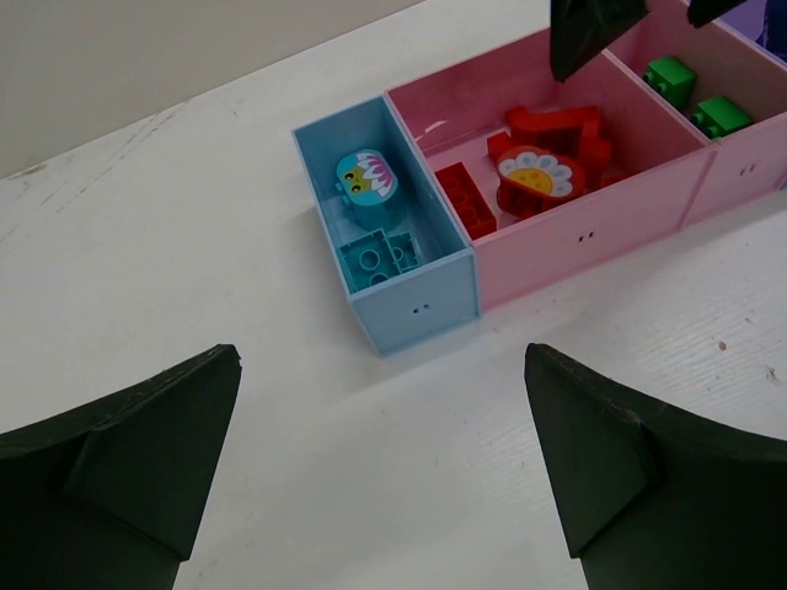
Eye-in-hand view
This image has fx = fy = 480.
Question: Relative to my gripper, is the light blue end bin at column 413, row 306 on the left or the right? Tell me briefly.
Answer: Right, I think.

Question: left or right of the gripper, the narrow glossy pink plastic bin at column 455, row 107? Tell me briefly.
Answer: Right.

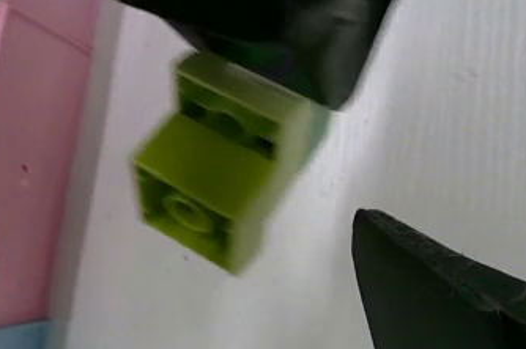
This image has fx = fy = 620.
Question: Relative to my gripper, is the yellow-green lego at column 213, row 172 on the left or the right? Tell me briefly.
Answer: Right, I think.

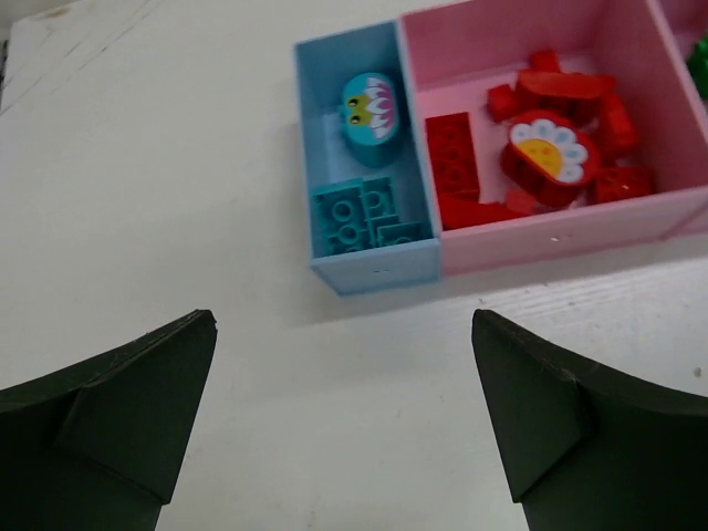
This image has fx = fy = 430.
Question: Relative to my gripper, is the light blue end bin at column 328, row 61 on the left or the right? Tell me briefly.
Answer: Left, I think.

